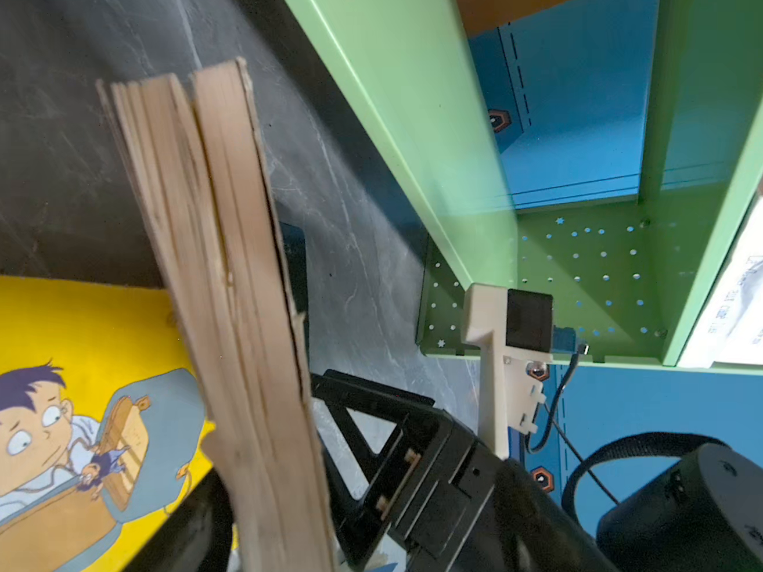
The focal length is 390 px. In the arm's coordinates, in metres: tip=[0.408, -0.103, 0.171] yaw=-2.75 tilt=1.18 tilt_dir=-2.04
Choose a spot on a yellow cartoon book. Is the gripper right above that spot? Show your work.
Yellow cartoon book: pixel (17, 425)
Spot straight below the gripper: (59, 426)
Offset right in the image ~ -0.015 m
Offset up in the image ~ 0.003 m
Image right, in the arm's axes = (cos(yaw), sin(yaw)) = (cos(-2.75), sin(-2.75)) = (-0.924, -0.382)
Image up, in the arm's axes = (-sin(yaw), cos(yaw)) = (0.382, -0.924)
Move = offset right * image right + offset up * image up = -0.015 * (-0.924, -0.382) + 0.003 * (0.382, -0.924) = (0.015, 0.003) m
Goal = tip + move = (0.408, -0.103) + (0.015, 0.003) = (0.423, -0.100) m
Distance to move = sqrt(0.015**2 + 0.003**2) = 0.015 m
Lined up (within 0.02 m)? 0.015 < 0.02, so yes
